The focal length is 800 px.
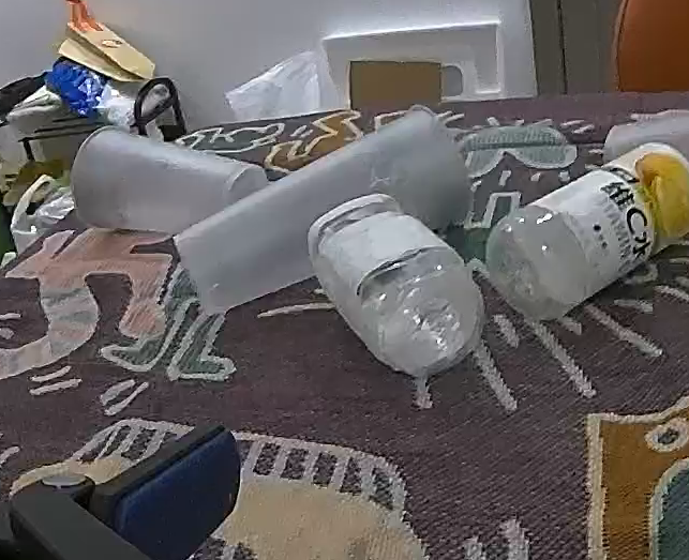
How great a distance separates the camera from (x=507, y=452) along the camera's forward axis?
34.7cm

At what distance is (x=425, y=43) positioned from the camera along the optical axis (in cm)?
192.4

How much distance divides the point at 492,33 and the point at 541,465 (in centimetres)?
170.2

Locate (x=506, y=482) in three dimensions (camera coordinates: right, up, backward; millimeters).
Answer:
(68, -88, -332)

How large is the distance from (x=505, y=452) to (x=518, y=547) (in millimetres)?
57

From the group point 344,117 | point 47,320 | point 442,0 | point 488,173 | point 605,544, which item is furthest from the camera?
point 442,0

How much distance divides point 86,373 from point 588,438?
0.30 m

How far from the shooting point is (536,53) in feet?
6.15

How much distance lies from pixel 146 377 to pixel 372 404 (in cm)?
14.3

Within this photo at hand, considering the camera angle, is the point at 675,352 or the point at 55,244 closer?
the point at 675,352

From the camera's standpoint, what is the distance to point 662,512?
0.29 m

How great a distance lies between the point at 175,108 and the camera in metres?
2.17

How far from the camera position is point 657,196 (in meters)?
0.42

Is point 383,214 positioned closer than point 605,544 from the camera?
No

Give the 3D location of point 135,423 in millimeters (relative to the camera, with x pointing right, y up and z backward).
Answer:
(-114, -77, -418)

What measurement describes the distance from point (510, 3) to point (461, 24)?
0.13 metres

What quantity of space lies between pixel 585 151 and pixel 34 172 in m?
2.06

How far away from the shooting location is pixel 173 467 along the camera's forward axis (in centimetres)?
11.7

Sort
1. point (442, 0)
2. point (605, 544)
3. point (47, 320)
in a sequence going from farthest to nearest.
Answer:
1. point (442, 0)
2. point (47, 320)
3. point (605, 544)

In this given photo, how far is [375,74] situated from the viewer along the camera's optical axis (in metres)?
1.98

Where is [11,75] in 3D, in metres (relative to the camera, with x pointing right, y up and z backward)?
(-1.074, 0.621, -2.320)

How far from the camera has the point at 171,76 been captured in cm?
217.3

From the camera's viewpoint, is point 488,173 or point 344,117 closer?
point 488,173
